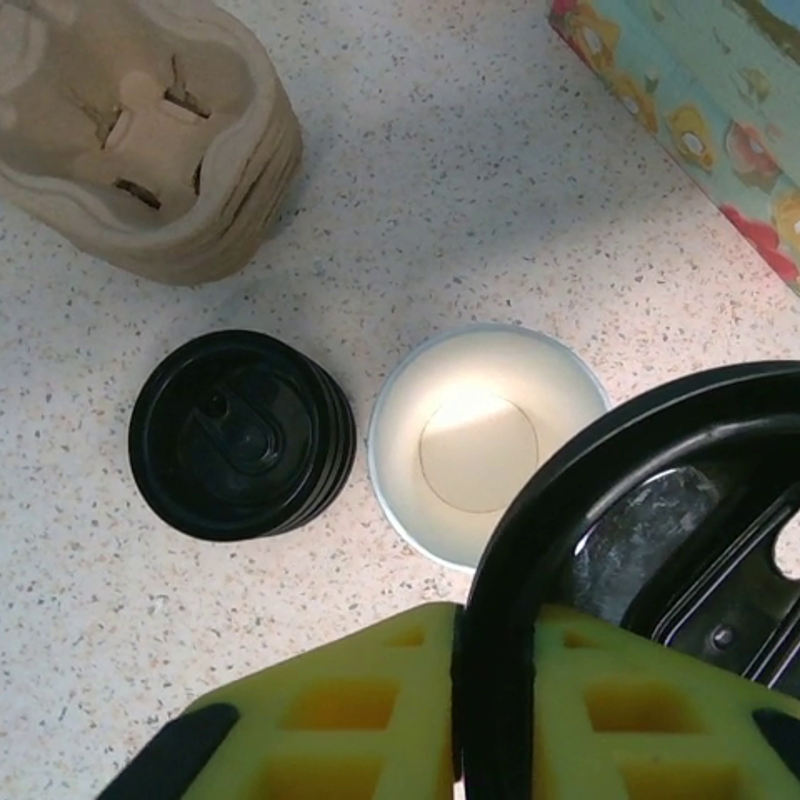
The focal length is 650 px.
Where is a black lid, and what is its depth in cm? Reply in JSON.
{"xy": [242, 425], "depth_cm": 28.8}
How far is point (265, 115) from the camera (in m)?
0.254
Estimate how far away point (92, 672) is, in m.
0.315
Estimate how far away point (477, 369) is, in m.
0.270
